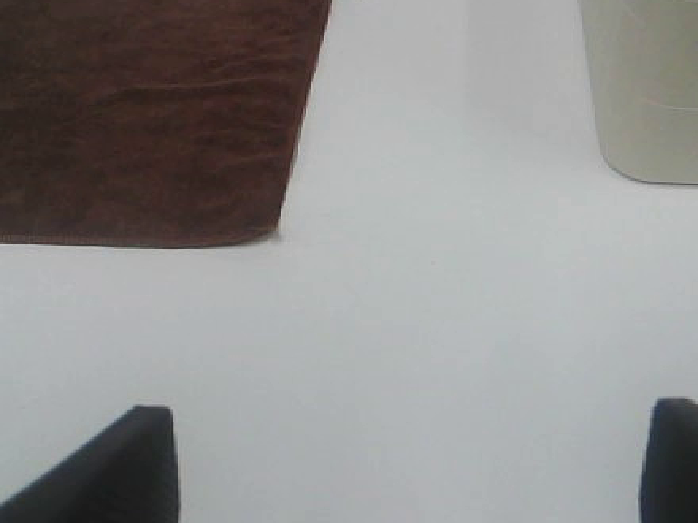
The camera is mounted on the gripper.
Query: What's the depth to the towel at [105, 76]?
Result: 552 millimeters
Query: If I'm looking through this camera, how far away is the surface at [684, 290]?
Result: 419 millimeters
Query: Range to the surface at [590, 127]?
Result: 504 millimeters
Query: Say the depth of the surface at [381, 403].
Result: 386 millimeters
Query: The surface at [510, 267] — depth?
Result: 435 millimeters
Query: Please tell me the depth of the surface at [205, 114] as seen from the camera.
Result: 525 millimeters
